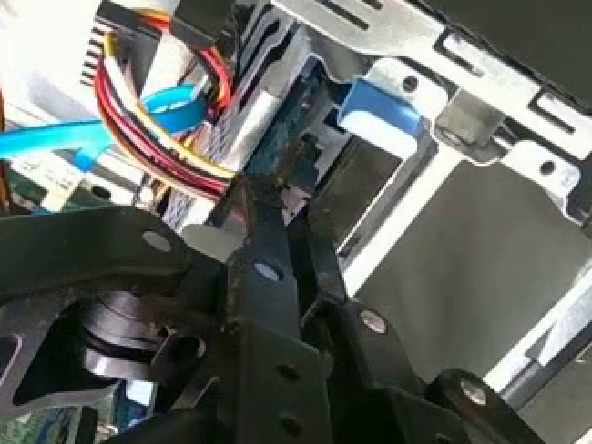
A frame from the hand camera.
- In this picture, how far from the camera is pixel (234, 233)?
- 13.4 centimeters
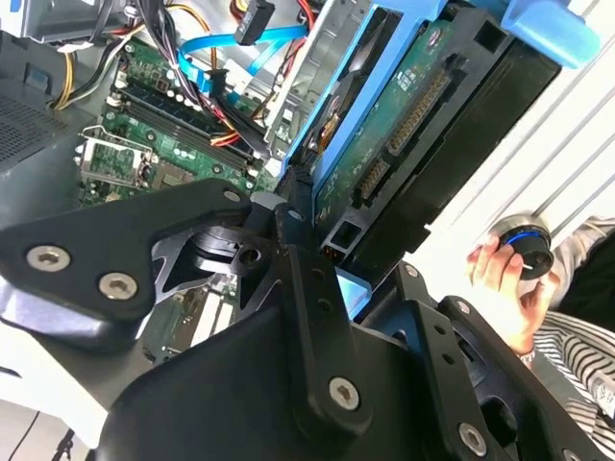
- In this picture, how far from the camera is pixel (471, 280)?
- 47.0 centimeters
